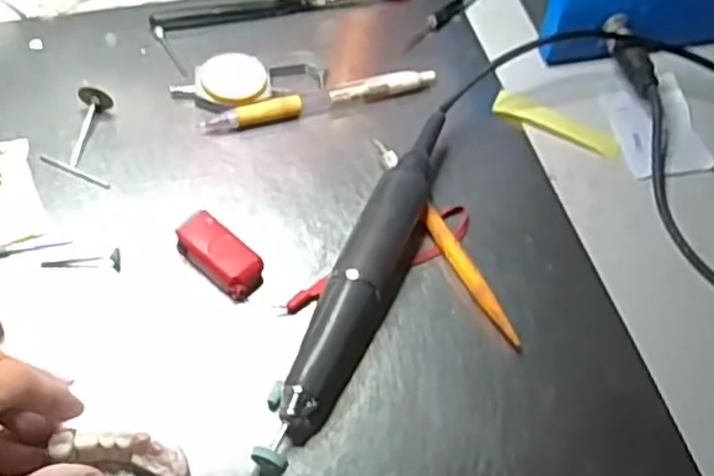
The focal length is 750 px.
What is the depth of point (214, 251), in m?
0.37
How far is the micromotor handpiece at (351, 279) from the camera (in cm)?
37.0
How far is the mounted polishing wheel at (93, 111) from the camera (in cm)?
40.6
